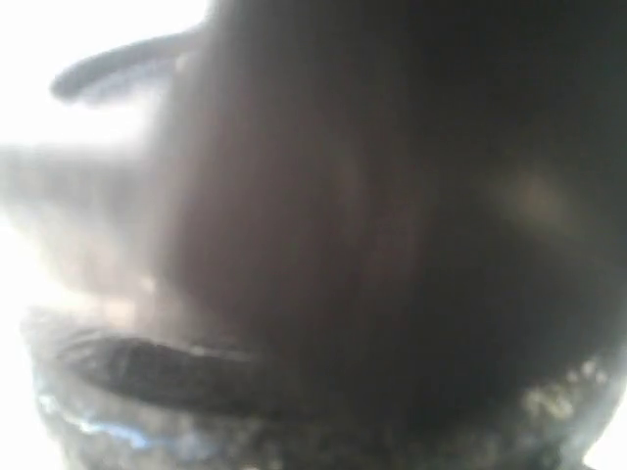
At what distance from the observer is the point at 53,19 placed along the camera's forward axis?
21.1cm

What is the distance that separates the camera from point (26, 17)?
21.1cm
